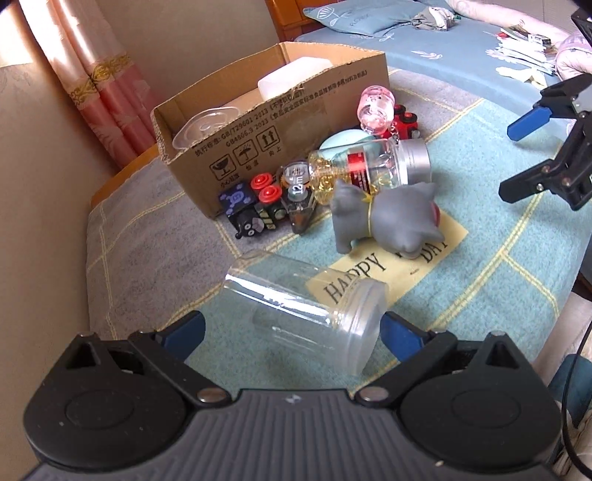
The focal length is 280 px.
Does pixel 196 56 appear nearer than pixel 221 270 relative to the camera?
No

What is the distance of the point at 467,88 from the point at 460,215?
58.5 centimetres

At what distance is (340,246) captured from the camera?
0.176 meters

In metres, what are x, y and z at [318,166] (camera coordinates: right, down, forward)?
(0.018, -0.058, 0.193)

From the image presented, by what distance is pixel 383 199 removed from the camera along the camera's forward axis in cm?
15.7

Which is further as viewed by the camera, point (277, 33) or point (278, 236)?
point (277, 33)

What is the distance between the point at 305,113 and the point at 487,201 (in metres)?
0.170

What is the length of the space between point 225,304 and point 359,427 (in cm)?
15.6

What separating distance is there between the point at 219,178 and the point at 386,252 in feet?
0.476

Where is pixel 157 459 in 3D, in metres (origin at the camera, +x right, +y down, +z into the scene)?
(-0.026, 0.040, 0.036)

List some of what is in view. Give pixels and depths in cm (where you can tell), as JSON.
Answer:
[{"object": "dark toy train", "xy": [255, 207], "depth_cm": 20.5}, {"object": "clear jar", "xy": [303, 307]}]

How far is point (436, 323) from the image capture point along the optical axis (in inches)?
5.61

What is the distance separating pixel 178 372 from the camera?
0.067m

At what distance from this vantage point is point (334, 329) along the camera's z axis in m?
0.122

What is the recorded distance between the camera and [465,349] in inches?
3.02

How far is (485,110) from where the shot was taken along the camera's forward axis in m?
0.237

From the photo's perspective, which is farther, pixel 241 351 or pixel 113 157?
pixel 113 157

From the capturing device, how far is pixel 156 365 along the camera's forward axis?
0.069 m
